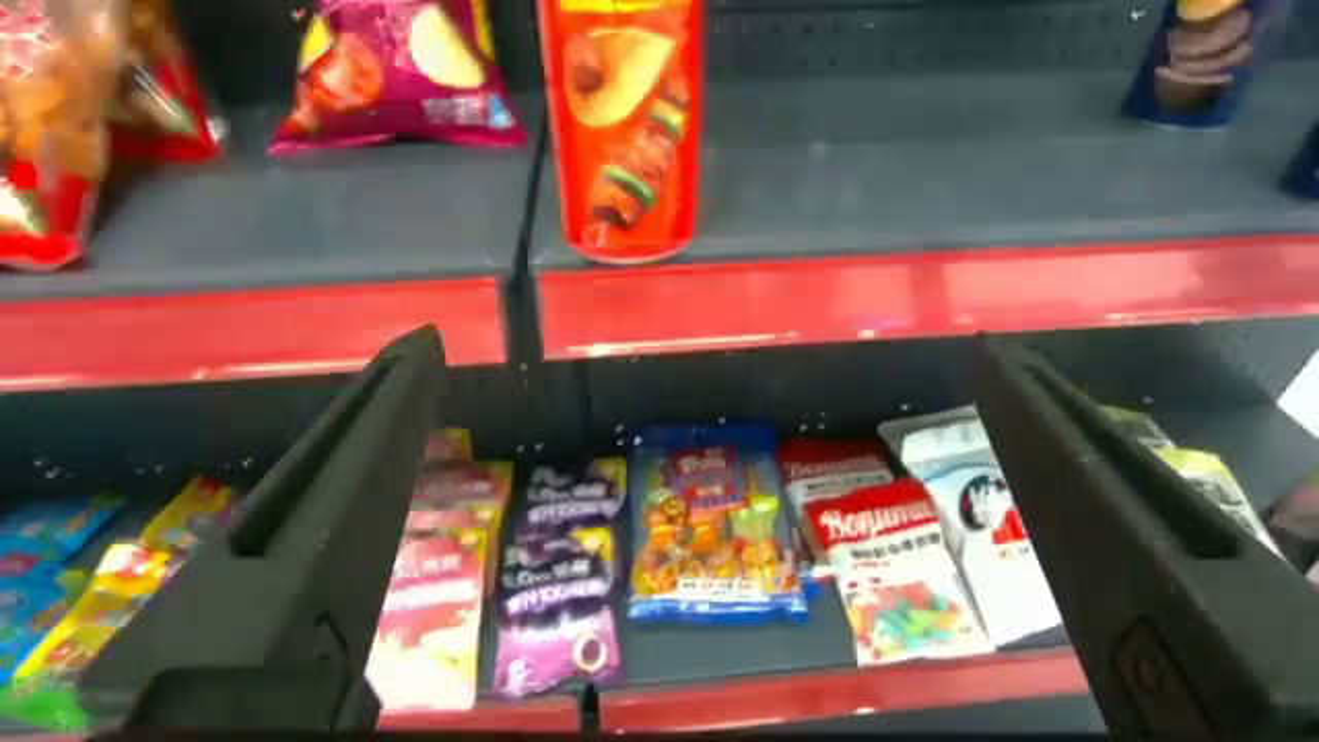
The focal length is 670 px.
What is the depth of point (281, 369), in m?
0.31
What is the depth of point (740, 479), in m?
0.70
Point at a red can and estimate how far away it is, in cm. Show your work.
Location: (619, 124)
Opposite edges: (553, 130), (699, 130)
Apparent size = 699 - 553 = 146 px
Actual size ≈ 6.3 cm
Distance from the camera = focal length × actual size / apparent size = 670 × 6.3 / 146 = 28.9 cm
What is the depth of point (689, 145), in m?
0.29
